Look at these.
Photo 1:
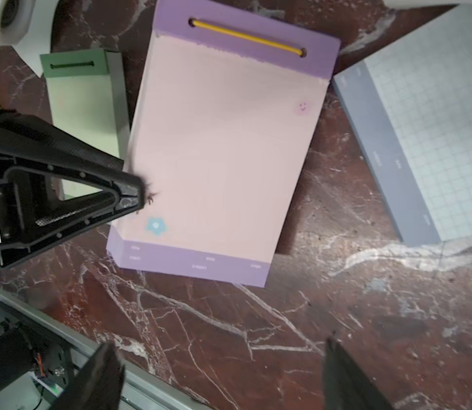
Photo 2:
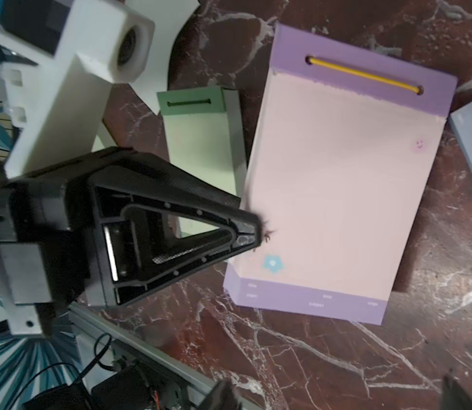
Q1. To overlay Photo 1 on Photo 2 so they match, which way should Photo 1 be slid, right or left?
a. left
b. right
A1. b

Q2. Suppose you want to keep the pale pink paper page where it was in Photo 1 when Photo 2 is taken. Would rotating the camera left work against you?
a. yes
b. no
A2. a

